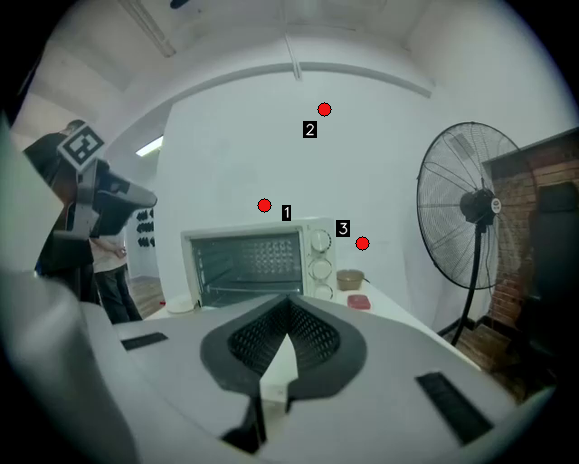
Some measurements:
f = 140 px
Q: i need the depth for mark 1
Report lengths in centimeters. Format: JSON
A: {"answer_cm": 64.4}
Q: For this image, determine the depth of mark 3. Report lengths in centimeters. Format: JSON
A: {"answer_cm": 62.1}
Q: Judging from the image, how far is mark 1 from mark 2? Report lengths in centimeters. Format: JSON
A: {"answer_cm": 64.8}
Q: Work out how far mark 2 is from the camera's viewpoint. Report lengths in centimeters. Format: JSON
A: {"answer_cm": 61.9}
